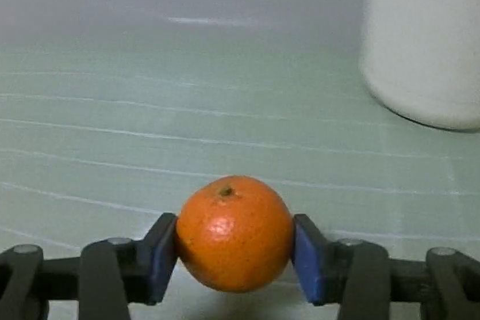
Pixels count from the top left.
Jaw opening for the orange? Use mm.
34 millimetres
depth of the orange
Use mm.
115 millimetres
